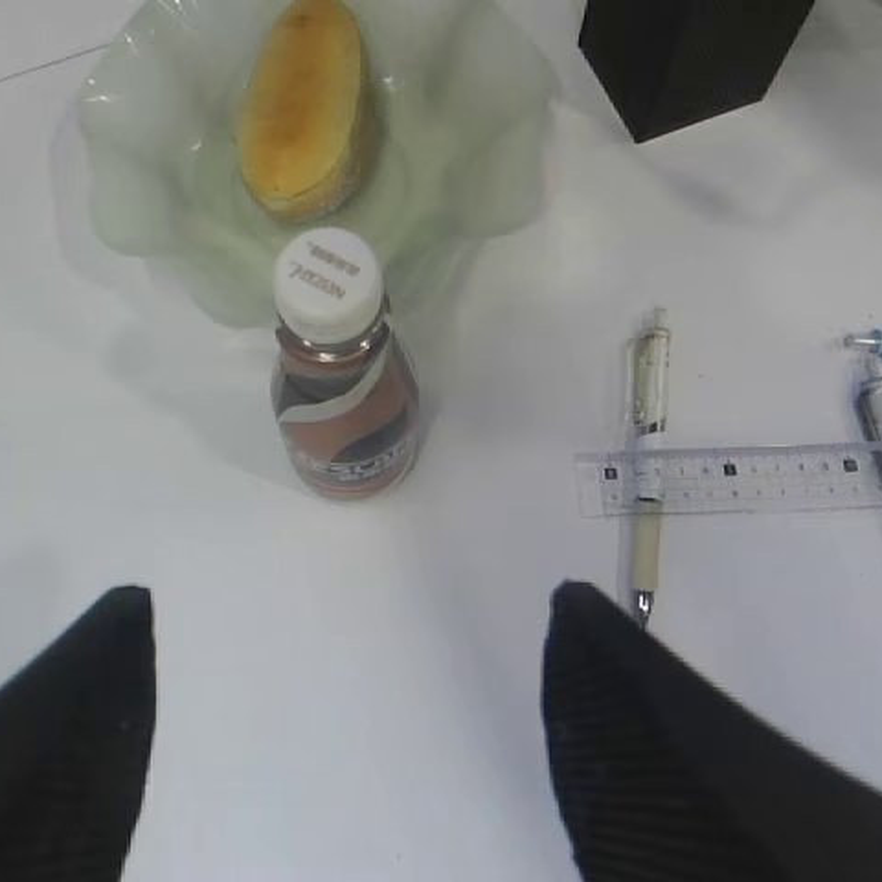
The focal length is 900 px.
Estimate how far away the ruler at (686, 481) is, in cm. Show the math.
Actual size ≈ 12.7 cm
Endpoints: (578, 485), (881, 475)
Size in pixels = sqrt((881 - 578)^2 + (485 - 475)^2) = 303 px
Distance from the camera = focal length * actual size / size in pixels = 900 * 12.7 / 303 = 37.7 cm
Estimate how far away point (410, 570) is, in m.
0.392
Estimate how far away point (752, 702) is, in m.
0.364
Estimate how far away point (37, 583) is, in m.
0.401
